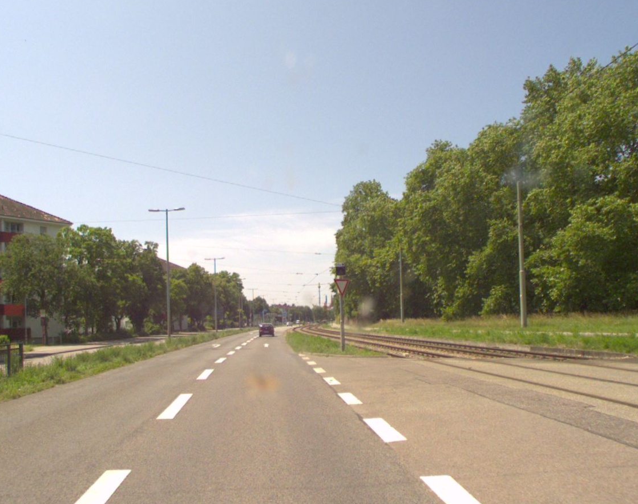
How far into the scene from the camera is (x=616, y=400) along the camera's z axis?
29.2 ft

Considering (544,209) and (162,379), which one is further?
(544,209)

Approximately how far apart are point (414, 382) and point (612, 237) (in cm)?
3953

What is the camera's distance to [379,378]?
44.0 feet

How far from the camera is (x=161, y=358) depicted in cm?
2523

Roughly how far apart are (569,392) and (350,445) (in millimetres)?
5253

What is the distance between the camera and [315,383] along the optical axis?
42.6 ft

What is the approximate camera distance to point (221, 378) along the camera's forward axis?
48.6 feet

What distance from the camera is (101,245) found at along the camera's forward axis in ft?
178

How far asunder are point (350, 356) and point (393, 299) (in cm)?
5934

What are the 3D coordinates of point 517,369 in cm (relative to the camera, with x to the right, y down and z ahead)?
(488, 297, 1439)

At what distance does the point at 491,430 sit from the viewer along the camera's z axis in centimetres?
686

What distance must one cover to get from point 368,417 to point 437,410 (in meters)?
1.16

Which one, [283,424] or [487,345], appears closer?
[283,424]

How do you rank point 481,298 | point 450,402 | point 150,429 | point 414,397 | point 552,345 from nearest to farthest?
point 150,429 → point 450,402 → point 414,397 → point 552,345 → point 481,298

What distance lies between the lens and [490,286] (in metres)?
58.4

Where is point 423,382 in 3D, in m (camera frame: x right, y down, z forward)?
(2.18, 2.81, 12.13)

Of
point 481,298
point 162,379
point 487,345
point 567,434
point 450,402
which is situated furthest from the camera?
point 481,298

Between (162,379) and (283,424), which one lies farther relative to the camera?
(162,379)

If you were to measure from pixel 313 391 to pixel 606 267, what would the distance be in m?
44.9

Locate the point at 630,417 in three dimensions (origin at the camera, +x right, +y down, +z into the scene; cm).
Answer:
(397, 215, 756)

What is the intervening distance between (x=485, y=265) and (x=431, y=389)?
46.2 m

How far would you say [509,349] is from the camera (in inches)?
949
